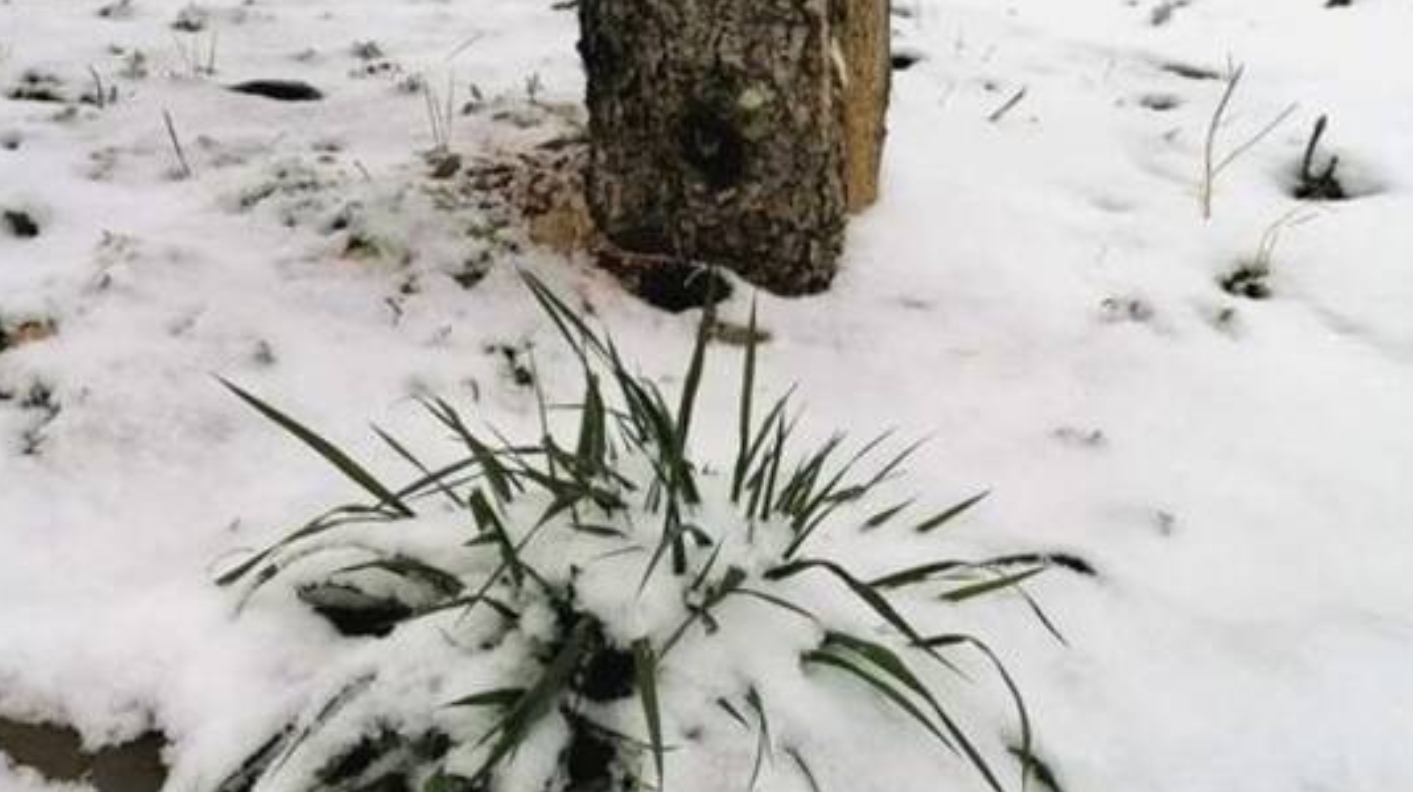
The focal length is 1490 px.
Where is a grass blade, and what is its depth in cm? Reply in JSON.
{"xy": [323, 450], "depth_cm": 74.4}
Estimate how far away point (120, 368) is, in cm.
93.5
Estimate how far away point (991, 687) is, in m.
0.765
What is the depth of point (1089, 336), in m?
1.043
